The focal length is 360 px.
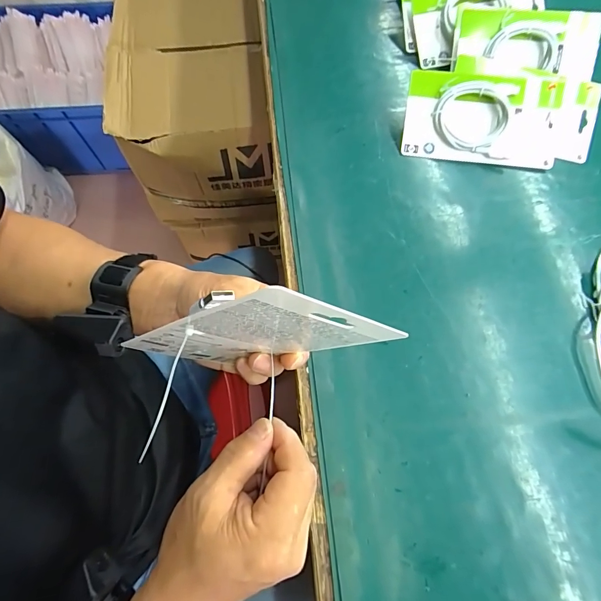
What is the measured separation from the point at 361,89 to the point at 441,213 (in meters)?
0.209

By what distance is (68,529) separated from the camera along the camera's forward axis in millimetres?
266

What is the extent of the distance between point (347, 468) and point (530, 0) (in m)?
0.651

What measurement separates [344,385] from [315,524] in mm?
116

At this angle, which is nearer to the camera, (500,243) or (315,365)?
(315,365)

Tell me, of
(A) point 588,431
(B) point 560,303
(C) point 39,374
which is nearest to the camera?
(C) point 39,374

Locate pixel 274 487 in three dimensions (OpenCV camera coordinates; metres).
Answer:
(-0.015, 0.111, 0.216)

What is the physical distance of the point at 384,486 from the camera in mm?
312

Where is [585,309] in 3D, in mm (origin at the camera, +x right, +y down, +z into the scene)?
(296, 9, 379)

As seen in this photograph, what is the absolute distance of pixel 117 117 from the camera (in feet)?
2.181

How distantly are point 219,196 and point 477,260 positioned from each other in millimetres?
561

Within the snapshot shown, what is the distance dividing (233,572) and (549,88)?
569 mm

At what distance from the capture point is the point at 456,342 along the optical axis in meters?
0.363

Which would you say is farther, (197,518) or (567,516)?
(567,516)

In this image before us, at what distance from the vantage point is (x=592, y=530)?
0.306 meters

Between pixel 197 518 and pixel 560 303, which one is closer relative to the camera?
pixel 197 518

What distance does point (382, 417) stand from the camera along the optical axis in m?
0.334

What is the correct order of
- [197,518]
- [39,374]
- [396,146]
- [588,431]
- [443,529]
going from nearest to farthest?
[197,518], [39,374], [443,529], [588,431], [396,146]

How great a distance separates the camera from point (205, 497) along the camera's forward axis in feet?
0.705

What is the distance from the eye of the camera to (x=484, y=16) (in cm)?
46.2

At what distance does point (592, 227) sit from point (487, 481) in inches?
12.12

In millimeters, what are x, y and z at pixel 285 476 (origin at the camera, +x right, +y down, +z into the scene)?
(-9, 107, 220)

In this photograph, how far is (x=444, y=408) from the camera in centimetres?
34.0
